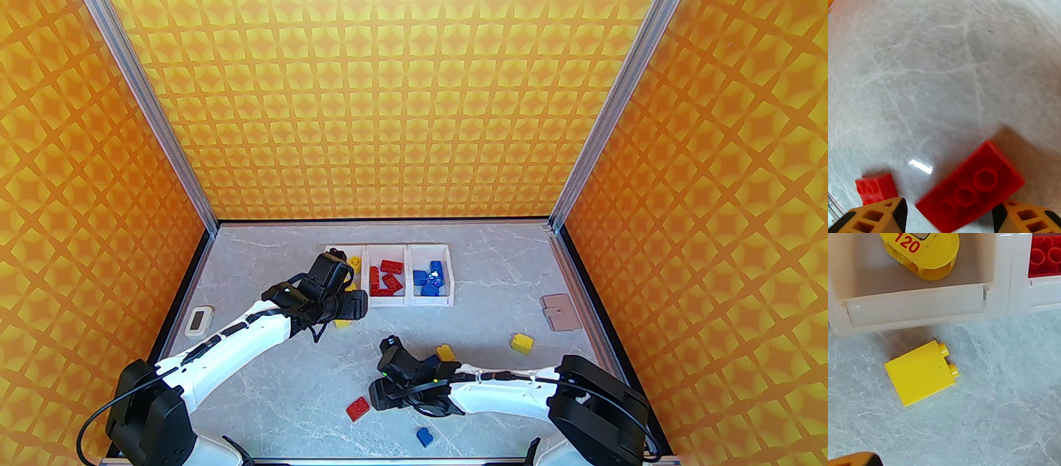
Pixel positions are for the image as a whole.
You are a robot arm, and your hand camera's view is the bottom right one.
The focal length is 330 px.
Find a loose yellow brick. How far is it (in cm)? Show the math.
Position in the image: (922, 373)
Edge pixels: (912, 350), (933, 394)
Apparent size = √((933 - 912)² + (394 - 350)²) = 49 px
Physical size ≈ 3.2 cm
Depth = focal length · physical size / apparent size = 330 · 3.2 / 49 = 21.6 cm
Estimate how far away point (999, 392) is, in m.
0.244
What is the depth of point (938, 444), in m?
0.230
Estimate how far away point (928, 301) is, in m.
0.205
